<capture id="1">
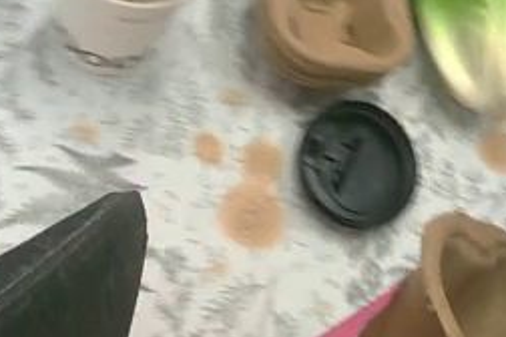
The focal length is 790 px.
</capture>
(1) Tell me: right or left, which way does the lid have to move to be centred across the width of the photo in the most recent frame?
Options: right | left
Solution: left
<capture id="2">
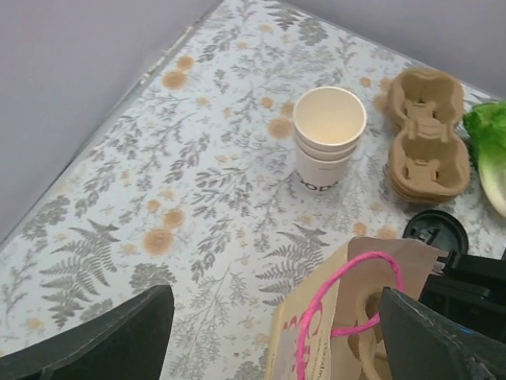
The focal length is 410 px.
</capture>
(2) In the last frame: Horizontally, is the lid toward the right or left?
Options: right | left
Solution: right
